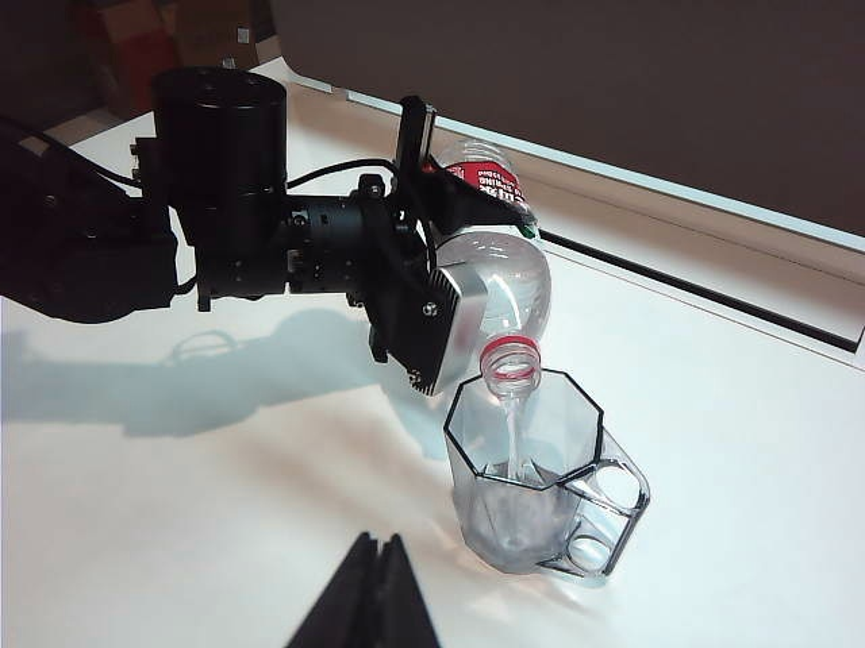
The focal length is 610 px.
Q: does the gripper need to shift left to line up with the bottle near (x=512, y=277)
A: no
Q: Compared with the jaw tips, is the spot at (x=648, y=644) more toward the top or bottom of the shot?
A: bottom
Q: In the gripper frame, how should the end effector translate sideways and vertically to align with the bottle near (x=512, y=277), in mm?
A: 41 right, then 59 down
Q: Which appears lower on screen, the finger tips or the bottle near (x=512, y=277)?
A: the finger tips
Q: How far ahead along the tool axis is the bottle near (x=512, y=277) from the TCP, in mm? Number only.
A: 211
